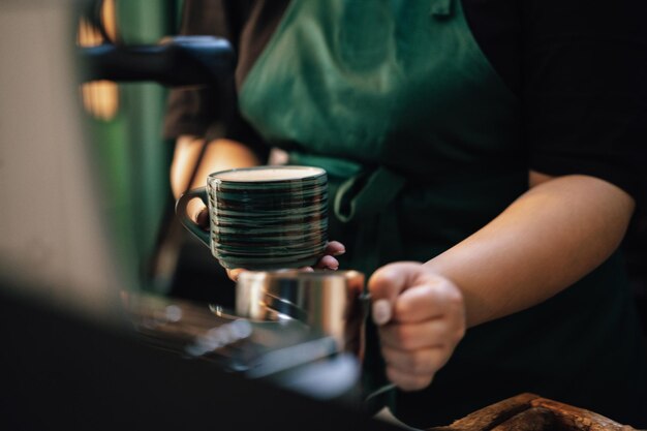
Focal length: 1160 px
**Question:** Could you estimate how far the ceramic cup at (263, 216) is from the camera? A rough figure will do. Write numbers in words.
**Answer:** seventy-nine centimetres

**Question:** Could you estimate how far the spot at (411, 125) is from the camera? A rough figure will do. Write numbers in words.
**Answer:** ninety-six centimetres

**Question:** Could you estimate how far the spot at (518, 87) is from the camera? A rough figure will do. Write numbers in words.
**Answer:** ninety-five centimetres

